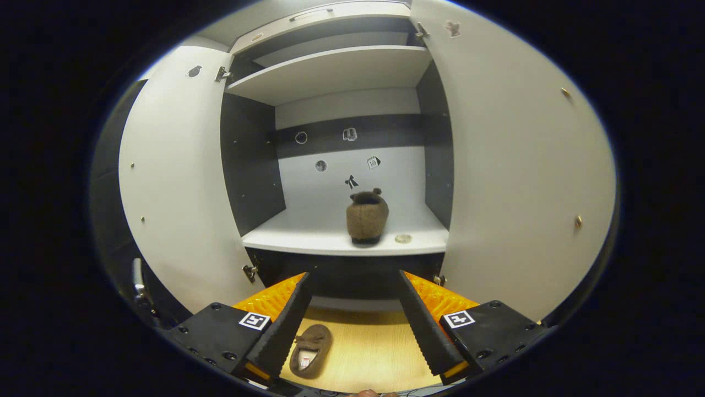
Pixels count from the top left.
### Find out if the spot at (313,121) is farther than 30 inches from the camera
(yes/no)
no

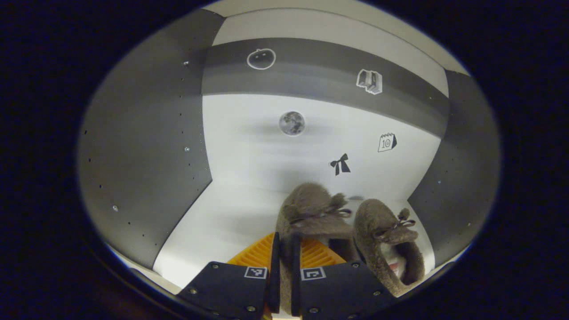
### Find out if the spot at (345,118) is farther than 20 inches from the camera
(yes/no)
no

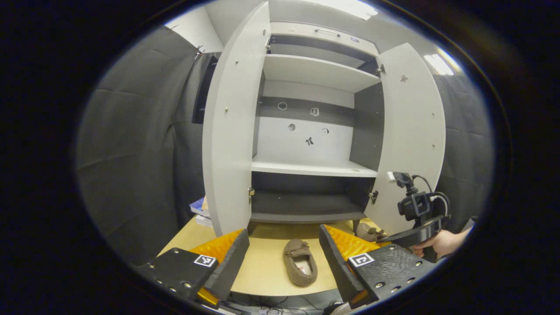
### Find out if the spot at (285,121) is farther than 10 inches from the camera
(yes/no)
yes

